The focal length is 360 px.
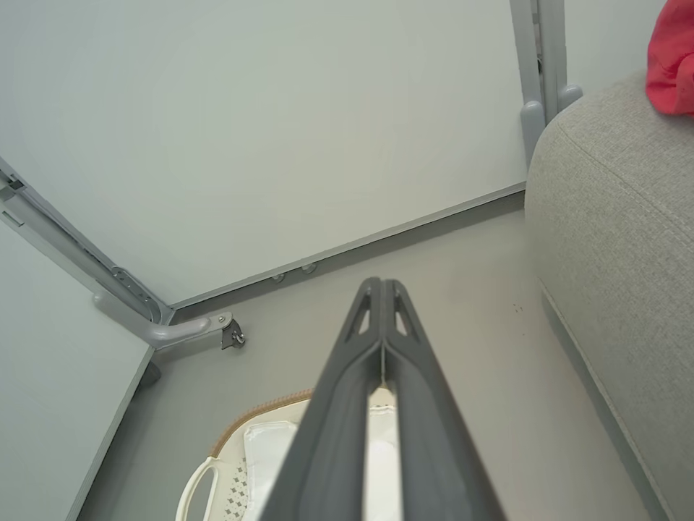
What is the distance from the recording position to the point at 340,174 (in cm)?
74.2

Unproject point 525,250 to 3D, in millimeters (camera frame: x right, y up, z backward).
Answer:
(365, 23, -698)

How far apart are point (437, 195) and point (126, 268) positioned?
0.780 m

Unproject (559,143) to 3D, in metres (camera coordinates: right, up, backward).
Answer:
(0.226, 0.125, -0.366)

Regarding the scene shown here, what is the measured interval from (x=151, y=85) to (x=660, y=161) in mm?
740

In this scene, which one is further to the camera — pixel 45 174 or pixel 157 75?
pixel 45 174

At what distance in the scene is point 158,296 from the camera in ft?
3.199

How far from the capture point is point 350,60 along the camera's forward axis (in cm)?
61.6

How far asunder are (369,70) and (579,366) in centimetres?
58.6

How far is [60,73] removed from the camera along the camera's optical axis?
637 millimetres

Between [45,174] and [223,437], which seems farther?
[45,174]

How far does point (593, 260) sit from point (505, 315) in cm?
33.5

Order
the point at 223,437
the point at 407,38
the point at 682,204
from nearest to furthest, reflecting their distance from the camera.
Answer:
the point at 682,204, the point at 223,437, the point at 407,38

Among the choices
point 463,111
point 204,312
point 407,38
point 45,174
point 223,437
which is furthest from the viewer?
point 204,312

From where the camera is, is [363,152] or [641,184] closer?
[641,184]

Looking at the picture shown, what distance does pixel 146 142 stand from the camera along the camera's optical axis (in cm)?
71.7

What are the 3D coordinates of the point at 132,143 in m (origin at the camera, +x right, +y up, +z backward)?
(-0.413, 0.225, -0.718)

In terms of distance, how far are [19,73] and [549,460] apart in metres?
1.037

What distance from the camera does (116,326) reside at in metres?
0.813

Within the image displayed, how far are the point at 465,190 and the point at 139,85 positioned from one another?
645 mm

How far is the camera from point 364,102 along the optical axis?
0.656m

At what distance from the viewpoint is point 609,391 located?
329 mm

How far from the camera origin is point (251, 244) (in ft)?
2.812
